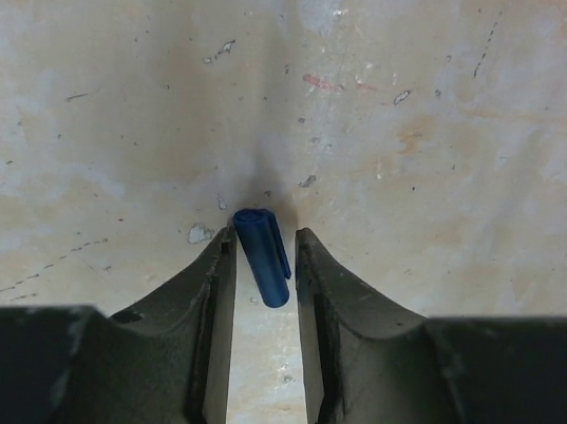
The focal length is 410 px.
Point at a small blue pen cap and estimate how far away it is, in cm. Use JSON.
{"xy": [254, 225], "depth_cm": 13.9}
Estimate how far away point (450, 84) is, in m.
0.139
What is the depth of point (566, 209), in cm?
17.1
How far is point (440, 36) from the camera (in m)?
0.131
